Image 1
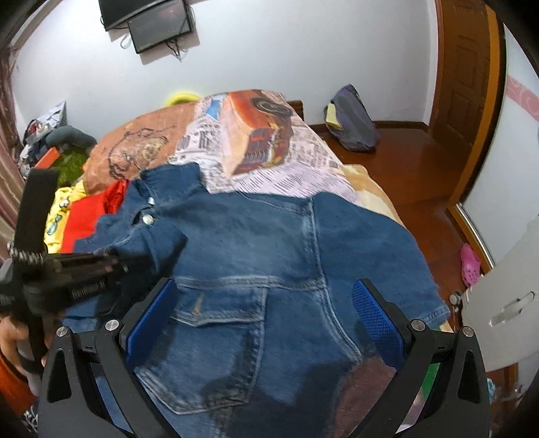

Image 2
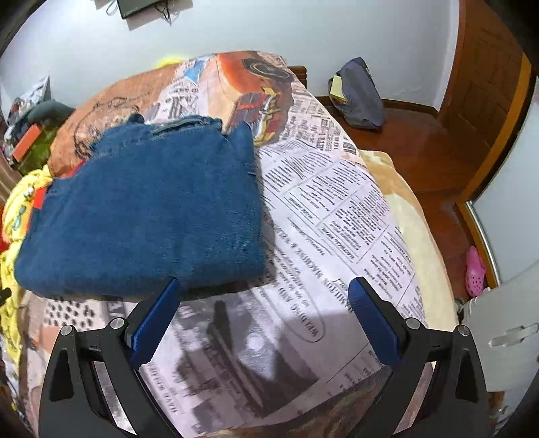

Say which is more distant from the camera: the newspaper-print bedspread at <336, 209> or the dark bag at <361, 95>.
the dark bag
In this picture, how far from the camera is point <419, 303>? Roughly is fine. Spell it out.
one hundred twenty-three millimetres
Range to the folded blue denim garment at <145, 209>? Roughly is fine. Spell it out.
one hundred sixty-four millimetres
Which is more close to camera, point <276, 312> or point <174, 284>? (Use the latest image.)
point <174, 284>
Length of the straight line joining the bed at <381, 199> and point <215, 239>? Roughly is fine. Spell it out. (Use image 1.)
two hundred seventy-one millimetres
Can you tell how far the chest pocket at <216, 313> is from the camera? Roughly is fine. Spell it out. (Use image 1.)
one hundred eighty-four millimetres
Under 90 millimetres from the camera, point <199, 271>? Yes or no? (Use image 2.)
no
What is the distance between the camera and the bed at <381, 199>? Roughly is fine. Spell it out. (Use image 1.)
three hundred seven millimetres
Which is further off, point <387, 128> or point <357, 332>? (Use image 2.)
point <387, 128>
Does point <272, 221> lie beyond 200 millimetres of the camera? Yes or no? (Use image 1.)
yes
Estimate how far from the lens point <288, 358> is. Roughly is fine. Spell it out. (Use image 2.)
one hundred nineteen millimetres
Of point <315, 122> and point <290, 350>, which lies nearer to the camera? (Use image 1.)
point <290, 350>
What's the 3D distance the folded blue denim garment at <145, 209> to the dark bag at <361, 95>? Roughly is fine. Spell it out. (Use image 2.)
one thousand two hundred ninety millimetres
